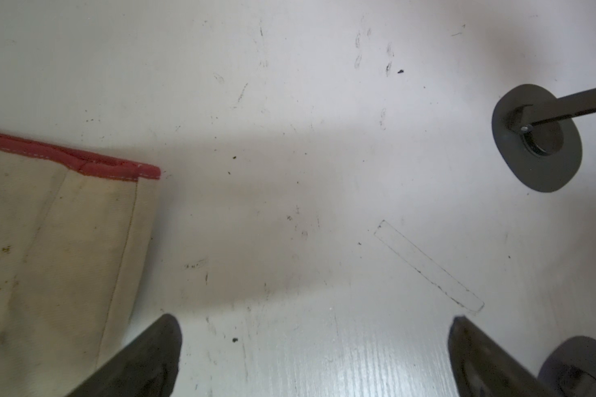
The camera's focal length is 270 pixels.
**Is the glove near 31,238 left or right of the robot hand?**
left

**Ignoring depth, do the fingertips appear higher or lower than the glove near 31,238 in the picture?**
lower

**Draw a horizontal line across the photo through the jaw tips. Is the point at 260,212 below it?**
no

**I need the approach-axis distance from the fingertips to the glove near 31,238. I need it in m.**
0.043m

